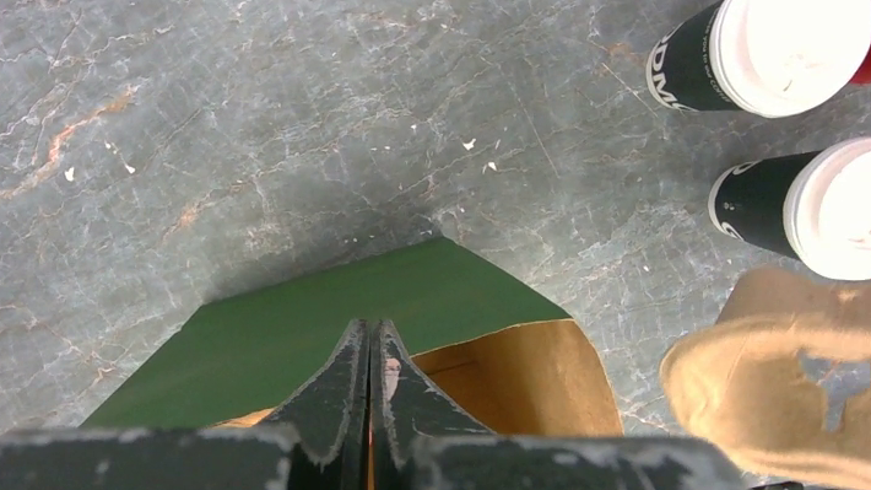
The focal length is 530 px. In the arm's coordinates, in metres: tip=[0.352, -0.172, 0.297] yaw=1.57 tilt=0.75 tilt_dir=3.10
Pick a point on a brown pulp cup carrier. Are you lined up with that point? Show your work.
Brown pulp cup carrier: at (746, 402)
Going straight down, the gripper lands at: (363, 237)
Gap right in the image ≈ 0.142 m
Gap up in the image ≈ -0.042 m
Image right, in the arm's axes = (cos(yaw), sin(yaw)) = (cos(1.57), sin(1.57)) = (0.001, 1.000)
Image up, in the arm's axes = (-sin(yaw), cos(yaw)) = (-1.000, 0.001)
Move = gap right * image right + gap up * image up = 0.142 * (0.001, 1.000) + (-0.042) * (-1.000, 0.001) = (0.042, 0.142) m
Target = tip + move = (0.352, -0.172) + (0.042, 0.142) = (0.394, -0.030) m
Distance to move = sqrt(0.042^2 + 0.142^2) = 0.148 m
Lined up (within 0.02 m)? 0.148 >= 0.02, so no
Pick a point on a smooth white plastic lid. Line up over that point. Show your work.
Smooth white plastic lid: at (793, 30)
Going straight down, the gripper lands at: (363, 237)
Gap right in the image ≈ 0.249 m
Gap up in the image ≈ 0.128 m
Image right, in the arm's axes = (cos(yaw), sin(yaw)) = (cos(1.57), sin(1.57)) = (0.001, 1.000)
Image up, in the arm's axes = (-sin(yaw), cos(yaw)) = (-1.000, 0.001)
Move = gap right * image right + gap up * image up = 0.249 * (0.001, 1.000) + 0.128 * (-1.000, 0.001) = (-0.128, 0.249) m
Target = tip + move = (0.352, -0.172) + (-0.128, 0.249) = (0.224, 0.077) m
Distance to move = sqrt((-0.128)^2 + 0.249^2) = 0.280 m
Lined up before the move (within 0.02 m)? 0.280 >= 0.02, so no
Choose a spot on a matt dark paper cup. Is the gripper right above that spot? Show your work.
Matt dark paper cup: at (800, 204)
Going straight down, the gripper lands at: (363, 237)
Gap right in the image ≈ 0.273 m
Gap up in the image ≈ 0.027 m
Image right, in the arm's axes = (cos(yaw), sin(yaw)) = (cos(1.57), sin(1.57)) = (0.001, 1.000)
Image up, in the arm's axes = (-sin(yaw), cos(yaw)) = (-1.000, 0.001)
Move = gap right * image right + gap up * image up = 0.273 * (0.001, 1.000) + 0.027 * (-1.000, 0.001) = (-0.027, 0.273) m
Target = tip + move = (0.352, -0.172) + (-0.027, 0.273) = (0.325, 0.101) m
Distance to move = sqrt((-0.027)^2 + 0.273^2) = 0.274 m
Lined up (within 0.02 m)? 0.274 >= 0.02, so no
